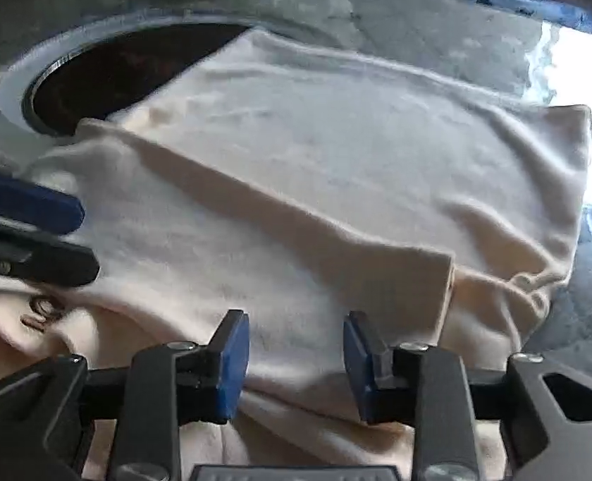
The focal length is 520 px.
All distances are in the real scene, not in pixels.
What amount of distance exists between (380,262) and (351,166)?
9.3cm

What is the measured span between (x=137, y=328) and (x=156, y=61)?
29.9 centimetres

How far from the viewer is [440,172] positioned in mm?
274

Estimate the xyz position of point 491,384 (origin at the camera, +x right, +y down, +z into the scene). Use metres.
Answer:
(0.036, 0.027, 0.090)

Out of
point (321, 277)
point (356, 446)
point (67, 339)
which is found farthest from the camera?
point (321, 277)

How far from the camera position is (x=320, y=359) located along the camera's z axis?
0.573 feet

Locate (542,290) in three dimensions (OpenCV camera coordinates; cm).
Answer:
(9.7, 2.1, 19.1)

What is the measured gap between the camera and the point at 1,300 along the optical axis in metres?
0.17

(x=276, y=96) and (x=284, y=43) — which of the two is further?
(x=284, y=43)

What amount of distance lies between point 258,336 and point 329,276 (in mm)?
38

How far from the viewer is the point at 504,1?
141.3 cm

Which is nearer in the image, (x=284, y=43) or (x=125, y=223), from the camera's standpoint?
(x=125, y=223)

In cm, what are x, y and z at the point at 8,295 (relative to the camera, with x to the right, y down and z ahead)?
(-10.8, 2.3, 17.8)

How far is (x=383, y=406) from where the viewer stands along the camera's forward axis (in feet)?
0.32

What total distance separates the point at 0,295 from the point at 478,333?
174mm

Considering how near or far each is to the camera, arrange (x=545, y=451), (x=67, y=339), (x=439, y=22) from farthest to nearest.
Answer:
1. (x=439, y=22)
2. (x=67, y=339)
3. (x=545, y=451)

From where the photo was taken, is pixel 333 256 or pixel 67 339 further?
pixel 333 256

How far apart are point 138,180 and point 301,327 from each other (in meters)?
0.11

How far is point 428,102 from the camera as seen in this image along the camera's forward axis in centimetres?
33.9

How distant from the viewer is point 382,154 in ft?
0.94

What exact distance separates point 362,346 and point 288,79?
29.0cm

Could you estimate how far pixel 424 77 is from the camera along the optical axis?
37.1 centimetres

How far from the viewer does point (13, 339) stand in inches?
6.47
